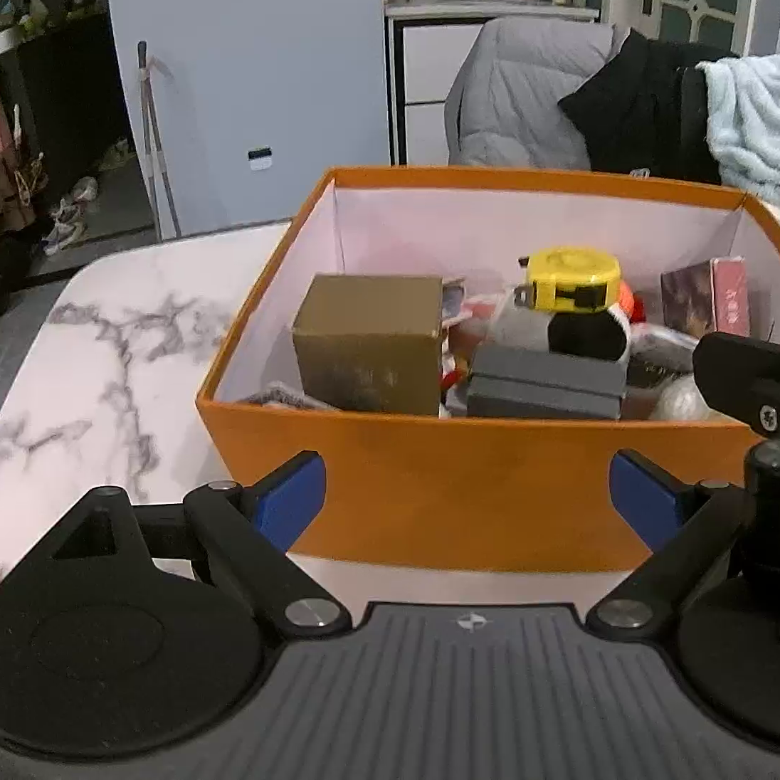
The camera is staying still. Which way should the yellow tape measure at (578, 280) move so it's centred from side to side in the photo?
Left
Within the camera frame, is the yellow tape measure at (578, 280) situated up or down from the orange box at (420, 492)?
Up
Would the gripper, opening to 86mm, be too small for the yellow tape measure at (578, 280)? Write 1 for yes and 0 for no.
0
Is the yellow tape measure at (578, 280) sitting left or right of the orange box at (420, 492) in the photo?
Right
